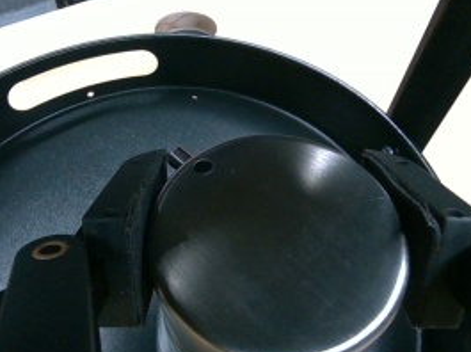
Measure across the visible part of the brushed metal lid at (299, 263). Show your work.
Real span: about 4.9 cm
Edge pixels: (150, 263), (406, 263)
Apparent span = 406 - 150 = 256 px
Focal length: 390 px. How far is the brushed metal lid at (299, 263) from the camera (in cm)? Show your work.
Depth = focal length * real span / apparent span = 390 * 4.9 / 256 = 7.5 cm
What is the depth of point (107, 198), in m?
0.082
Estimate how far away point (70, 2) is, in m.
0.952
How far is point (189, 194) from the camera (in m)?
0.082
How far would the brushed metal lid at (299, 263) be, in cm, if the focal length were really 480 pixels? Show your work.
Depth = focal length * real span / apparent span = 480 * 4.9 / 256 = 9.2 cm
